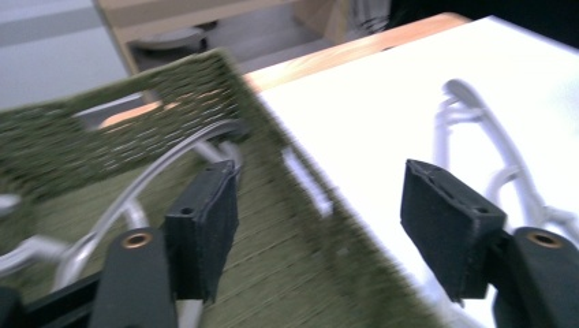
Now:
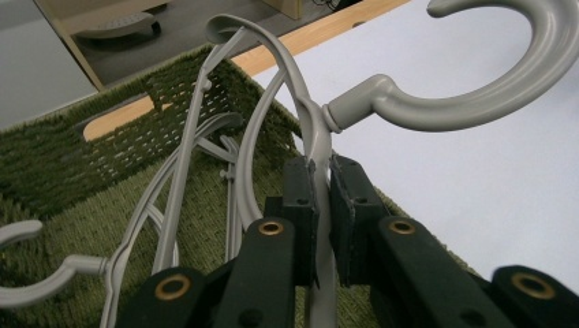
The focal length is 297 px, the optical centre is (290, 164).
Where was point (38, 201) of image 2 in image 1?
[37, 182]
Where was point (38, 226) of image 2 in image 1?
[14, 201]
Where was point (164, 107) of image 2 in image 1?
[169, 106]
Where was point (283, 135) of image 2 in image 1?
[278, 148]
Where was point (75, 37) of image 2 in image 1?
[129, 46]
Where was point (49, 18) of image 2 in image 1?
[110, 26]
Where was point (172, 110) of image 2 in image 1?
[177, 110]
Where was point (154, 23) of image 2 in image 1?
[203, 39]
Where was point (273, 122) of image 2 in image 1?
[267, 130]
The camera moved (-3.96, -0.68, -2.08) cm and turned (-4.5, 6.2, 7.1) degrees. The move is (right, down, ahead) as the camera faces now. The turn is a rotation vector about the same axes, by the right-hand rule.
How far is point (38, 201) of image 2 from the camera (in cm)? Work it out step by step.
Same point in image 1: (37, 182)
Lens distortion: small
Without the rotation = (37, 182) rotated by (4.5, -6.2, -7.1) degrees = (-19, 196)
Disparity in x = -19 - 38 = -57 px
Pixels from centre = -19 - 290 = -309 px
Depth = (focal length × move right - pixels from centre × move ahead) / disparity = (297 × (-3.96) - (-309) × (-2.08)) / (-57) = (-1176.12 - 642.72) / (-57) = -1818.84 / (-57) = 31.9 cm
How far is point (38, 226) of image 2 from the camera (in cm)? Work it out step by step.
Same point in image 1: (14, 201)
Lens distortion: small
Without the rotation = (14, 201) rotated by (4.5, -6.2, -7.1) degrees = (-42, 220)
Disparity in x = -42 - 38 = -80 px
Pixels from centre = -42 - 290 = -332 px
Depth = (focal length × move right - pixels from centre × move ahead) / disparity = (297 × (-3.96) - (-332) × (-2.08)) / (-80) = (-1176.12 - 690.56) / (-80) = -1866.68 / (-80) = 23.3 cm
